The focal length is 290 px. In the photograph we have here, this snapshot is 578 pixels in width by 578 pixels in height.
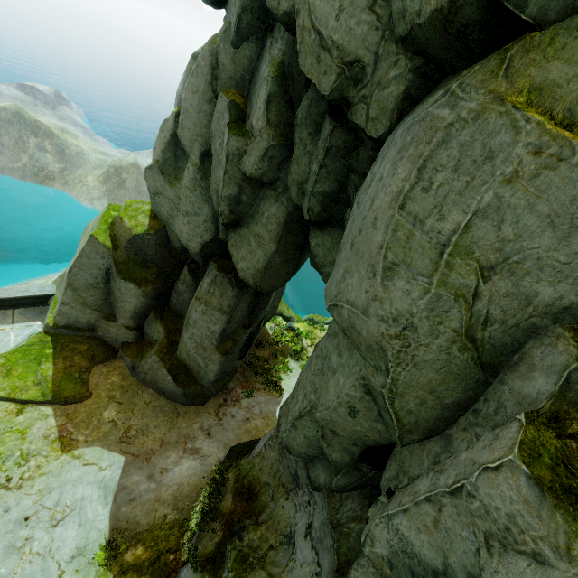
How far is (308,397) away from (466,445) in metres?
2.76

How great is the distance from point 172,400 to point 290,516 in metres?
8.47

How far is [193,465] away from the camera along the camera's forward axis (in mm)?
10875

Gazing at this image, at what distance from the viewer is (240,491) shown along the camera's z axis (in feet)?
25.7

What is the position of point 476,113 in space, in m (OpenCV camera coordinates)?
(1.60, -1.50, 2.47)

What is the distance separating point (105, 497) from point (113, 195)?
40900 millimetres

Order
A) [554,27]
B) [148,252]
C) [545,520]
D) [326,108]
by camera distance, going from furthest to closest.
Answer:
[148,252]
[326,108]
[554,27]
[545,520]

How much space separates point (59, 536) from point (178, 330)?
25.2ft

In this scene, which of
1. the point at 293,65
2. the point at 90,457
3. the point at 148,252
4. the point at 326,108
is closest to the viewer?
the point at 326,108

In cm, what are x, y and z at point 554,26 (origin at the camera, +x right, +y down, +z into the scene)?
(215, -212, 233)

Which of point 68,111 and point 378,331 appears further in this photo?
point 68,111

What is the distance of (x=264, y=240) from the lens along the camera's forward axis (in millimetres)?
8797

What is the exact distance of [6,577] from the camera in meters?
8.23

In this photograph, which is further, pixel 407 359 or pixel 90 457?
pixel 90 457

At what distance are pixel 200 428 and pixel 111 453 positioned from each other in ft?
11.0

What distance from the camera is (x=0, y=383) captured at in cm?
1128

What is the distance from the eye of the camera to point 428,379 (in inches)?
122

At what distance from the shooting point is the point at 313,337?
23.7 m

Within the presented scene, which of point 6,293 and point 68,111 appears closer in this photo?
point 6,293

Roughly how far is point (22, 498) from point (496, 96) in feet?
49.6

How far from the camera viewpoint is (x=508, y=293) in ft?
8.93

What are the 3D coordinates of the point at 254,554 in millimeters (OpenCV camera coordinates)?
(-810, 6173, 6730)

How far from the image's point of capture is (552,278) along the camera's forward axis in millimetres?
2623
